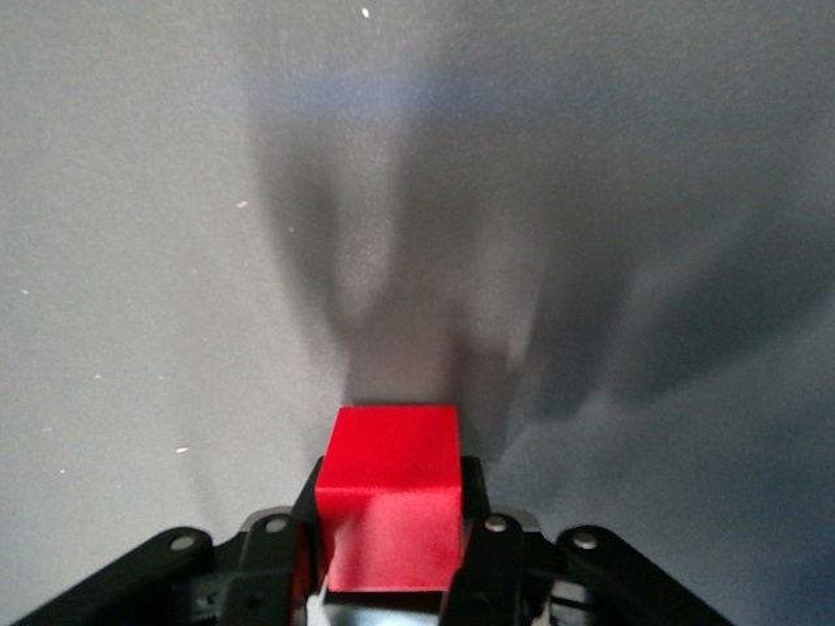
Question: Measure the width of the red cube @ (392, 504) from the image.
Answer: 3.5 cm

